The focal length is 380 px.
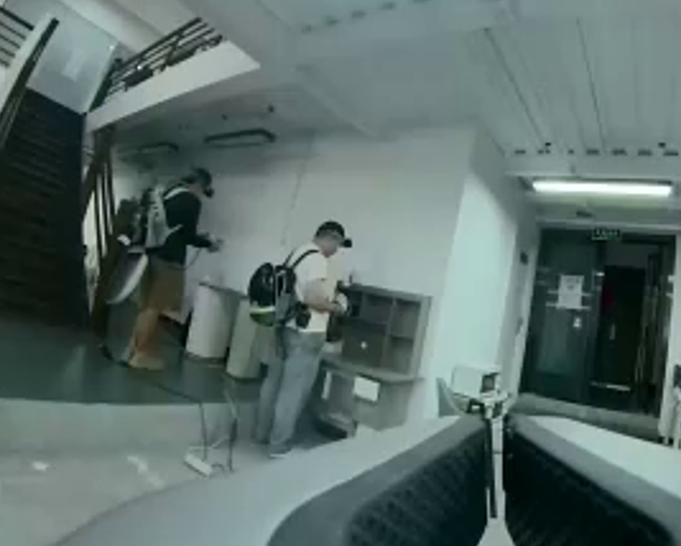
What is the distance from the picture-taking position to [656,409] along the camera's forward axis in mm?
3771

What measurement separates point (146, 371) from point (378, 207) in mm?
2397

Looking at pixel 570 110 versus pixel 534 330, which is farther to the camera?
pixel 534 330

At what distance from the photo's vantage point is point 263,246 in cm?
455.2

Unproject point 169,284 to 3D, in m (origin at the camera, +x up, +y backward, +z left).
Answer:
(-0.113, -3.498, 1.466)

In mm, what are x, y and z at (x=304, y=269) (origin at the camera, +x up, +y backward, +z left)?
(26, -2883, 253)

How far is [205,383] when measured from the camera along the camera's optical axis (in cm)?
334.3

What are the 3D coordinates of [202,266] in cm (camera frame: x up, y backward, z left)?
(6.3, -527.2, 177.2)

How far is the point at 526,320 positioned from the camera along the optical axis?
5.027 m

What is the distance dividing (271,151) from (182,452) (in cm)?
347.6

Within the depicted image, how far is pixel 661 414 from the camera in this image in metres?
3.650

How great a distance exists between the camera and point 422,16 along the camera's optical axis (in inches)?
77.98

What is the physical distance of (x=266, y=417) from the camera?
3.063 m

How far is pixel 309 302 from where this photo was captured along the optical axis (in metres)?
2.771

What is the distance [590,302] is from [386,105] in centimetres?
375.1

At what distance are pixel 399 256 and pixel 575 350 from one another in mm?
3147

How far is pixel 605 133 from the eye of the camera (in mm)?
2617

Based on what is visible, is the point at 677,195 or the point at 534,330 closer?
the point at 677,195

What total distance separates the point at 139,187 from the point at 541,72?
6565mm

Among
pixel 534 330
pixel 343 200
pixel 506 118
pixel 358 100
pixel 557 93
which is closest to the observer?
pixel 557 93

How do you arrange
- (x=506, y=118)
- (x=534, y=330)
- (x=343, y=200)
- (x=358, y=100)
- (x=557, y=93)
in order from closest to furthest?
1. (x=557, y=93)
2. (x=506, y=118)
3. (x=358, y=100)
4. (x=343, y=200)
5. (x=534, y=330)

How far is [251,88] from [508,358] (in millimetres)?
4247

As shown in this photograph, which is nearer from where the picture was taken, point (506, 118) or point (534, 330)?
point (506, 118)
